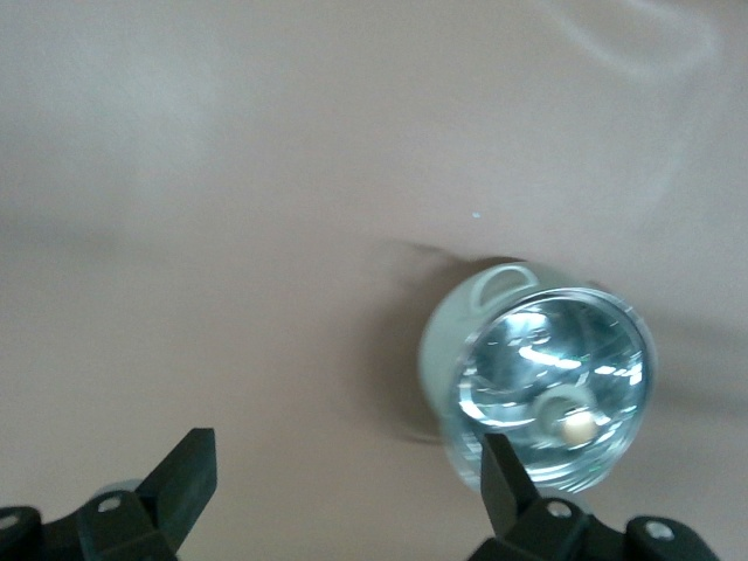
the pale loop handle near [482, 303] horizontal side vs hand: Right.
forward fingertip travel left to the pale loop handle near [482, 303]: 31.0 cm.
